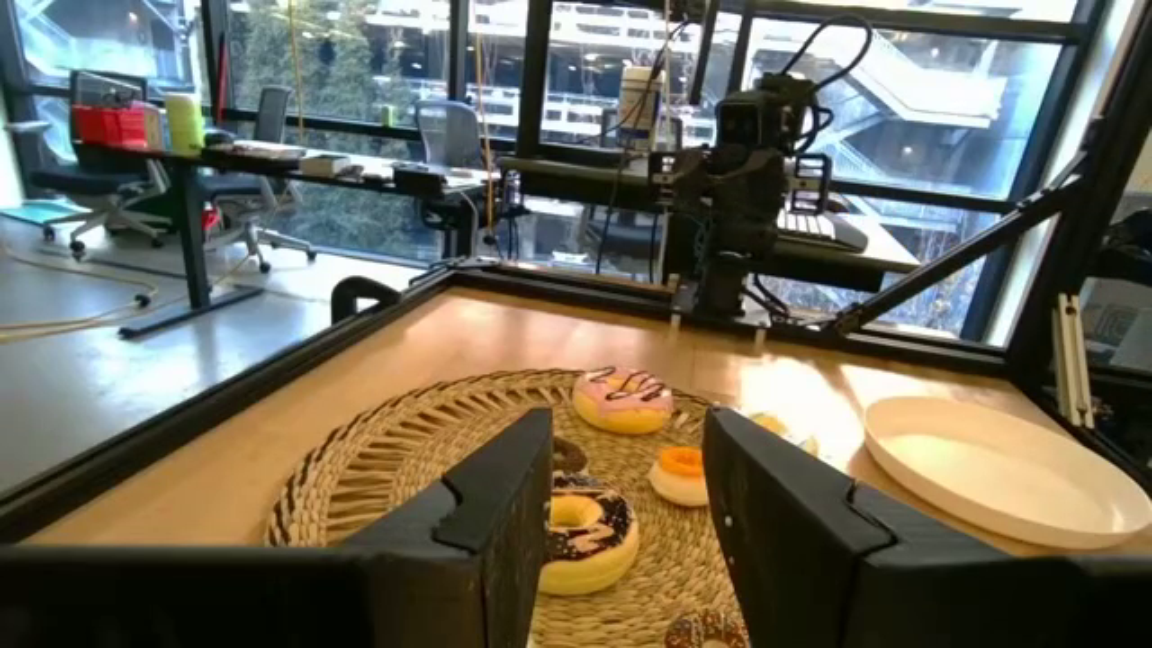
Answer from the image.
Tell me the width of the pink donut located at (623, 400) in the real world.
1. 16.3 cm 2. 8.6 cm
2
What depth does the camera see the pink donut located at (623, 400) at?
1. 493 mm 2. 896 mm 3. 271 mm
1
